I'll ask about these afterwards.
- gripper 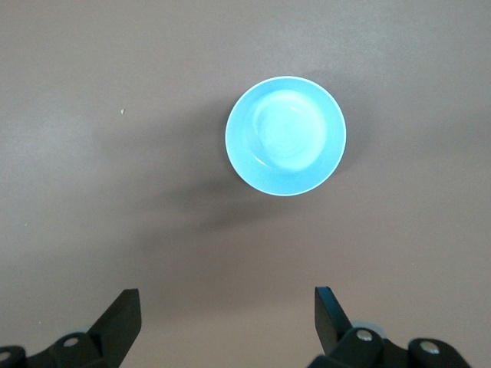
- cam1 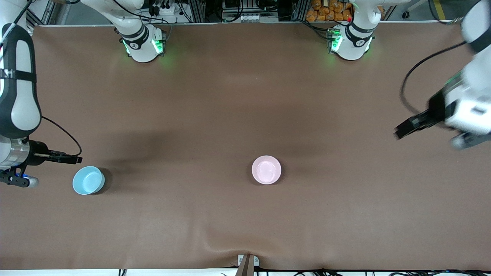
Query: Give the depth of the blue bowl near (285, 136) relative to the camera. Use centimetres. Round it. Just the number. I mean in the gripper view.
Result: 34
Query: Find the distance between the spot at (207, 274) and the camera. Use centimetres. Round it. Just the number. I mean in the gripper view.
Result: 40
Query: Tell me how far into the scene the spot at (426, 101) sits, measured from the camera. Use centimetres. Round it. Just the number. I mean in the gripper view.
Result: 32
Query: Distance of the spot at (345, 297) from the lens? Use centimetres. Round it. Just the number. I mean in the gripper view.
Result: 39
